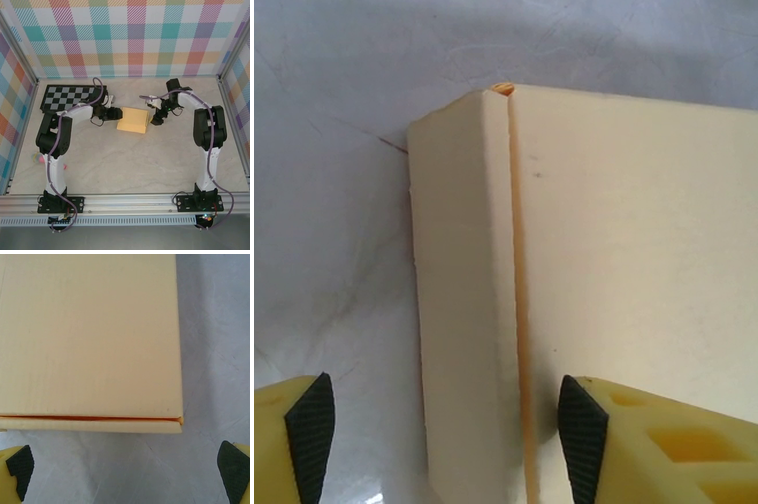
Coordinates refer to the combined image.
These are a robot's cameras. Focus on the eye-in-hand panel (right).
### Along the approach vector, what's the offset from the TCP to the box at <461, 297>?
The approach-axis offset between the TCP and the box at <461, 297> is 2.0 cm.

